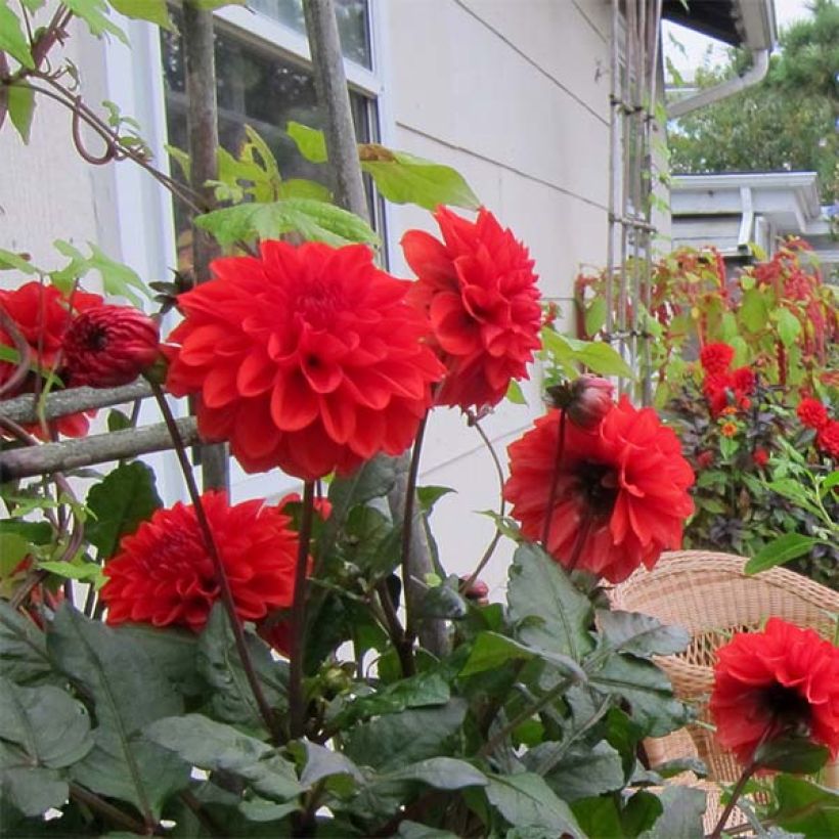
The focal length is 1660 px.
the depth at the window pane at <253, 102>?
213.9 cm
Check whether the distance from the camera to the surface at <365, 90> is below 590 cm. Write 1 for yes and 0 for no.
1
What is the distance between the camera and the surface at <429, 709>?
85.7 cm
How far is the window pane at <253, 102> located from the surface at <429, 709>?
141.5 cm
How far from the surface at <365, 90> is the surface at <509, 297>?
168.0 cm
